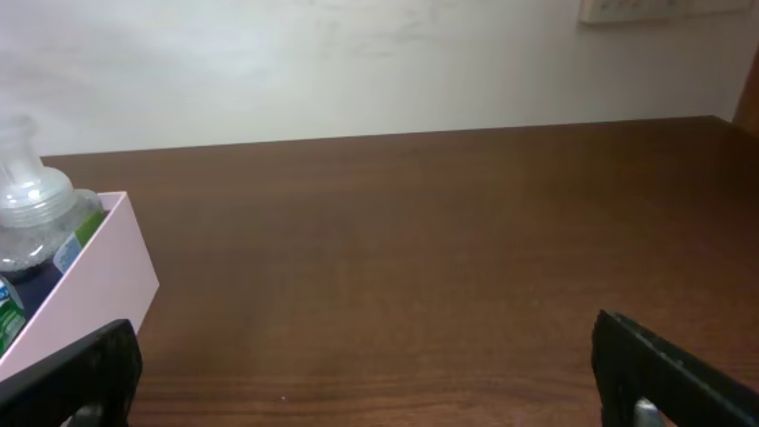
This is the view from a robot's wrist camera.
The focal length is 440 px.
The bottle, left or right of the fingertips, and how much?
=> 0.181 meters to the left
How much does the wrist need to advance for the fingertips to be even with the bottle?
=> Around 0.157 meters
